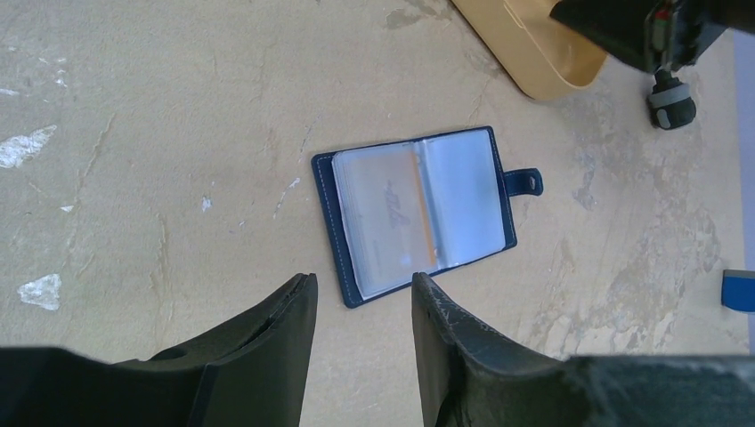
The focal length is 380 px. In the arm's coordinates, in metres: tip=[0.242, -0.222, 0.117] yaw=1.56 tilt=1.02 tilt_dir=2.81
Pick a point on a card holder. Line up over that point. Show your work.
Card holder: at (415, 193)
Where the gripper would land: (292, 272)
Error right in the image ≈ 0.083 m
Error up in the image ≈ 0.057 m
Image right, in the arm's axes = (cos(yaw), sin(yaw)) = (cos(1.56), sin(1.56)) = (0.011, 1.000)
Image up, in the arm's axes = (-sin(yaw), cos(yaw)) = (-1.000, 0.011)
Move = error right * image right + error up * image up = 0.083 * (0.011, 1.000) + 0.057 * (-1.000, 0.011) = (-0.056, 0.084) m
Goal = tip + move = (0.242, -0.222) + (-0.056, 0.084) = (0.186, -0.138) m
Length of the move = sqrt((-0.056)^2 + 0.084^2) = 0.101 m
Lined up before moving (within 0.02 m)? 0.101 >= 0.02, so no
